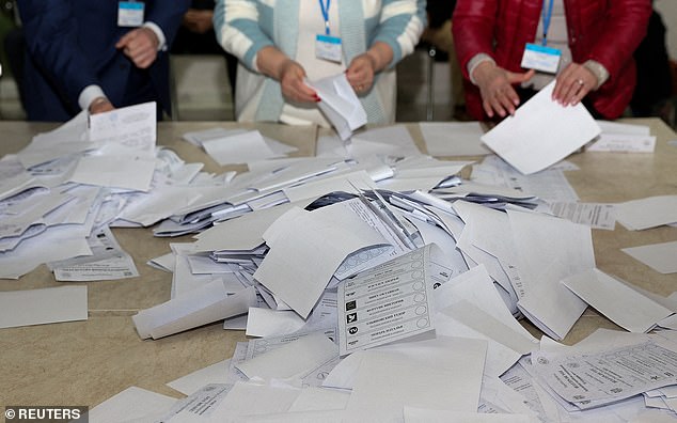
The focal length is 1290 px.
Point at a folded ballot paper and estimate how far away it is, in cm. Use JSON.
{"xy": [541, 132], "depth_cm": 213.1}
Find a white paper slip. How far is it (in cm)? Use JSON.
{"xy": [421, 377], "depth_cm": 150.9}
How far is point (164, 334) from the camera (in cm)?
163.6
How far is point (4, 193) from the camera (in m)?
1.907
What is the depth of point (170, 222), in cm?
189.9
